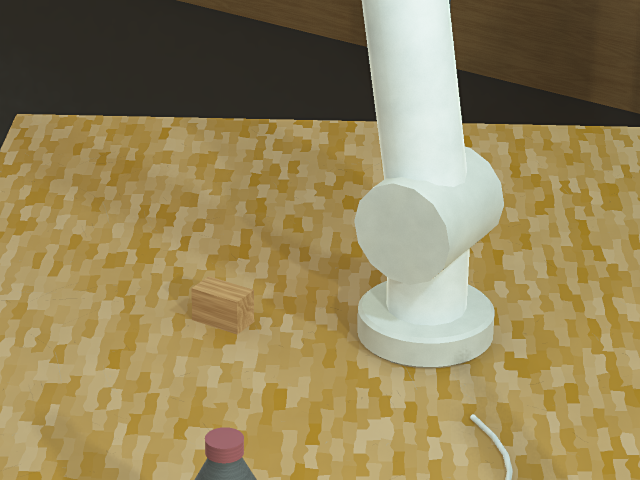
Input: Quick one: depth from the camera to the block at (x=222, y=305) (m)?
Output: 1.89
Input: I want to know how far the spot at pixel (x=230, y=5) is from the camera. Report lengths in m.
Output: 4.81
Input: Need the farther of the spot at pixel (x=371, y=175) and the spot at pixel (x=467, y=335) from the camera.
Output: spot at pixel (x=371, y=175)
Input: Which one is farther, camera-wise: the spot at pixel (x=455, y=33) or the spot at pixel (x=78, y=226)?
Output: spot at pixel (x=455, y=33)
